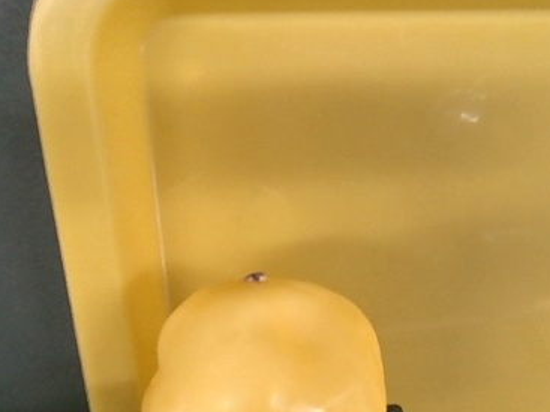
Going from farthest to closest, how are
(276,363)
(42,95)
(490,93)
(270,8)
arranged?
(490,93), (270,8), (42,95), (276,363)

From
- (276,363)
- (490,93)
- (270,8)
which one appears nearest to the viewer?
(276,363)

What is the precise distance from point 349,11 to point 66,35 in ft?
0.266

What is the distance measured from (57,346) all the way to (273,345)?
0.325 feet

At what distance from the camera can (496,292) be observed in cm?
21.6

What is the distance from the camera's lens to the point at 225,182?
0.601 feet

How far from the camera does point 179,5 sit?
0.534ft

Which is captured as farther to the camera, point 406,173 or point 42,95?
point 406,173

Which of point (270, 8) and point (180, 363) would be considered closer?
point (180, 363)

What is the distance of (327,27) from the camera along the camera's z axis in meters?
0.177

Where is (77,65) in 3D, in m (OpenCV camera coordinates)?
(-0.048, -0.034, 0.147)

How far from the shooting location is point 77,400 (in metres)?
0.199

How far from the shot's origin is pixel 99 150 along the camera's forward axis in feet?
0.505

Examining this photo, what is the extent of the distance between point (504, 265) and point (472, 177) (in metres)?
0.039

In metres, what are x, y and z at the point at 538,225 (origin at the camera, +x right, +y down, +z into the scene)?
(0.098, 0.007, 0.211)

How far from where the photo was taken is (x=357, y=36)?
17.9 centimetres

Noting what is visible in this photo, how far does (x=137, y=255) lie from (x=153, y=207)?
0.016 meters

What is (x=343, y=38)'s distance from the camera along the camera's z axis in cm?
17.9

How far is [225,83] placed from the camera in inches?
6.91

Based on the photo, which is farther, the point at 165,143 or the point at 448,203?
the point at 448,203

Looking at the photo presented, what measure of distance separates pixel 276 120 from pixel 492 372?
0.135 m

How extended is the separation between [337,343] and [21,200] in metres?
0.106

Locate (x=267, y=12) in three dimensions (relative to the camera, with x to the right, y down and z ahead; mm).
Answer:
(-2, -56, 172)
